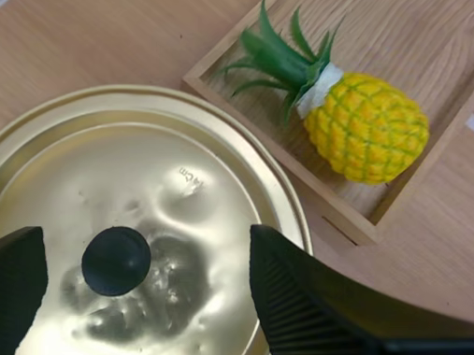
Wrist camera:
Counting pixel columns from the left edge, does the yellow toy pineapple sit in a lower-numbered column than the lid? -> No
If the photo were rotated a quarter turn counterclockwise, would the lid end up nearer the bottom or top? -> Bottom
